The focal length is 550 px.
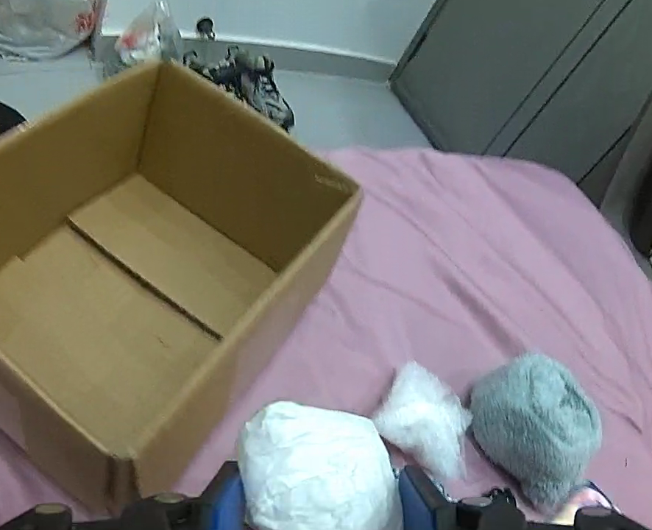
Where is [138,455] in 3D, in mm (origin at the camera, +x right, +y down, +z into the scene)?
(-64, 63, 169)

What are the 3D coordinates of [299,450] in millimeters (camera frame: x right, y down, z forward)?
(-7, 46, 130)

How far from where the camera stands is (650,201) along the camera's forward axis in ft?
2.323

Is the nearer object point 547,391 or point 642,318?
point 547,391

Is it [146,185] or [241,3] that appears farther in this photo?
[241,3]

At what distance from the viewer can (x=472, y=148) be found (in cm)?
144.2

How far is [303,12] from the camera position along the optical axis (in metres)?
1.362

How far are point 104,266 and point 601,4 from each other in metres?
1.236

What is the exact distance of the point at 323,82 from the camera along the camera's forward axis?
1516mm

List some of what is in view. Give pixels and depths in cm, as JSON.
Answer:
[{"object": "grey fluffy ball", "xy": [540, 425], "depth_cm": 29.4}, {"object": "pink bed sheet", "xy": [478, 266], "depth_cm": 44.8}, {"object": "crumpled white paper ball", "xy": [317, 481], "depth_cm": 12.4}, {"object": "small white plastic bag", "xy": [422, 418], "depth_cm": 29.8}]

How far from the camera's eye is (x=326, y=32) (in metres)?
1.442

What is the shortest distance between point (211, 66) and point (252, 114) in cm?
95.0

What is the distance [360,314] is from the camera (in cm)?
37.1

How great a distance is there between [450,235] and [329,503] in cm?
36.3

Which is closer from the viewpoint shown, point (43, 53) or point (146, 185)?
point (146, 185)

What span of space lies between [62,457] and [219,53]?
1.206m

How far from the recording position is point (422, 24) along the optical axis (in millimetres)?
1536

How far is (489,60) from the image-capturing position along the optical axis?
4.469 ft
